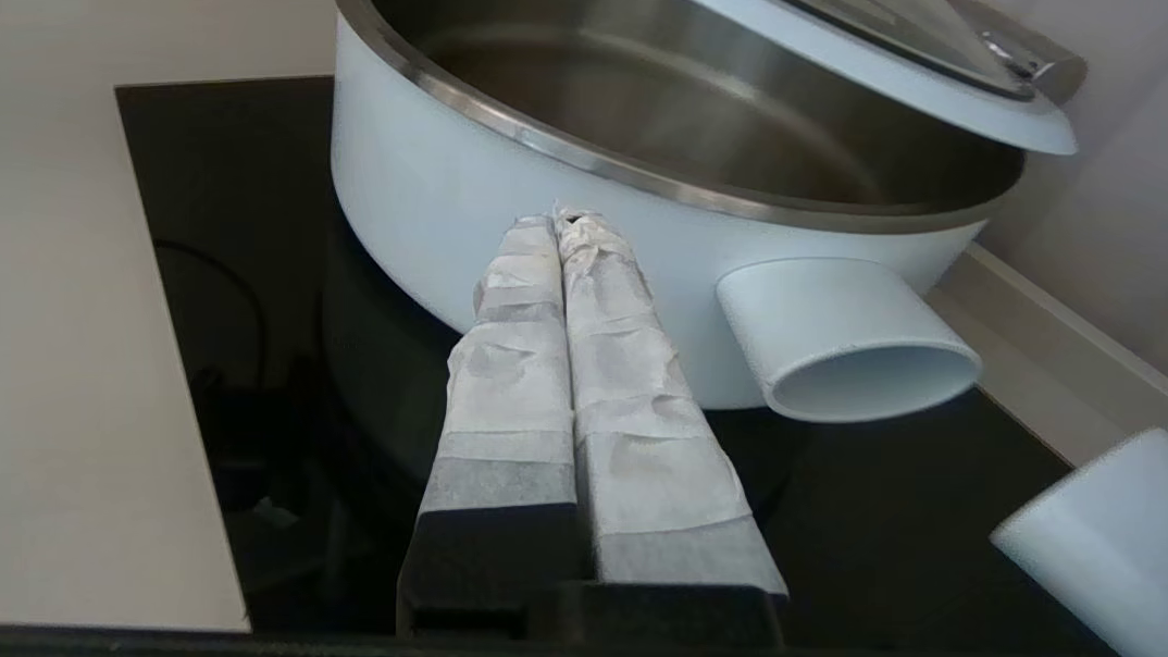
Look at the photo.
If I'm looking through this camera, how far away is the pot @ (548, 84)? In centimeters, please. 46.1cm
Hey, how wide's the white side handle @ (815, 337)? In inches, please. 2.6in
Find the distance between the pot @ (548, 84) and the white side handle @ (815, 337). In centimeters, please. 29.7cm
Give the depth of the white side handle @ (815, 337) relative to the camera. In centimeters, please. 20.8cm
